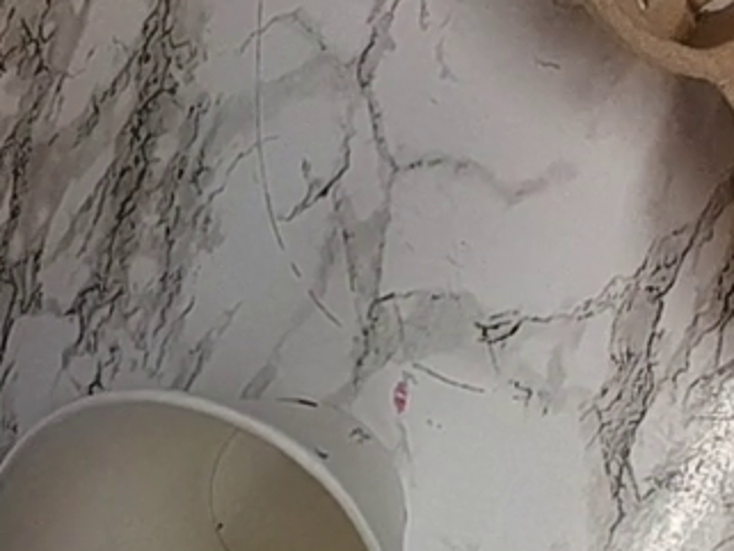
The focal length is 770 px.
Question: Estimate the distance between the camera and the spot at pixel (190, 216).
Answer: 24.8cm

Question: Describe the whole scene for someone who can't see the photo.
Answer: A pale surface with dark veins fills most of the view, with a small pinkish-red mark on it. The rounded rim of a whitish, hollow object shows at the bottom left, and part of a brown, molded-looking object is at the top right. Something shiny and silvery appears at the lower right edge.

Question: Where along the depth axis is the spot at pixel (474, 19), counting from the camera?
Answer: 23.7cm

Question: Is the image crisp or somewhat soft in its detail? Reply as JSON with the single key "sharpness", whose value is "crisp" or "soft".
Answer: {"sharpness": "soft"}

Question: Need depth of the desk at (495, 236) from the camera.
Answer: 23.2cm

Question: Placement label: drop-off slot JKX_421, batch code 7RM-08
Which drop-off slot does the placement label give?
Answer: The label gives drop-off slot JKX_421.

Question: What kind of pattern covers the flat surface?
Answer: Grey and black marble-style veining

